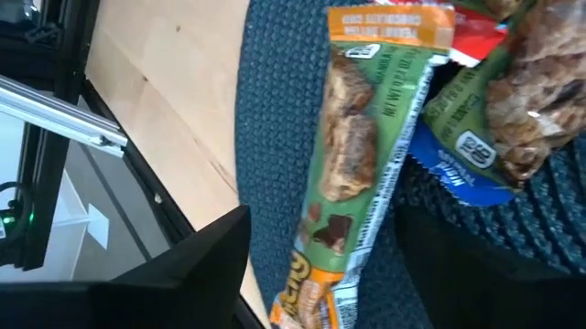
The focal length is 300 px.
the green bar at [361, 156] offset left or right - right by 10 millimetres
